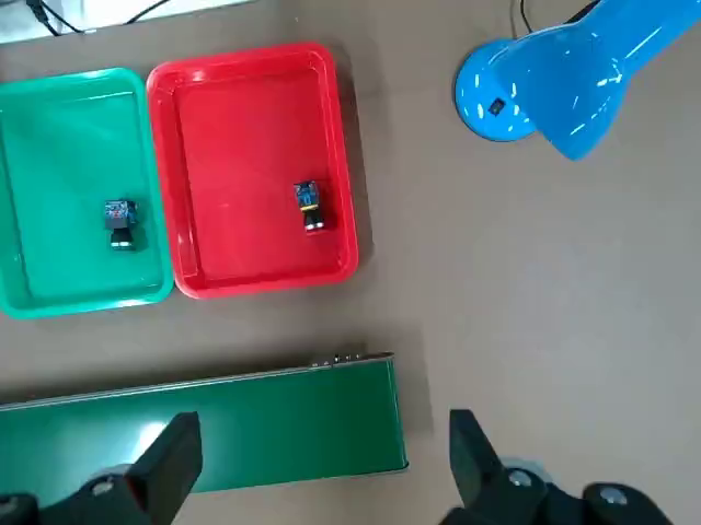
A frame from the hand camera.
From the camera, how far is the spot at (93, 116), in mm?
About 615 millimetres

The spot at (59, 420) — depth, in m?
About 0.576 metres

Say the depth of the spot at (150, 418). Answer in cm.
About 57.3 centimetres

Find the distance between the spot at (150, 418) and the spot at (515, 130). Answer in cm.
About 64.4 centimetres

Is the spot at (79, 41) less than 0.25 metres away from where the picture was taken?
No

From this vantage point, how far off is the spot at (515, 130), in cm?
About 59.7 centimetres

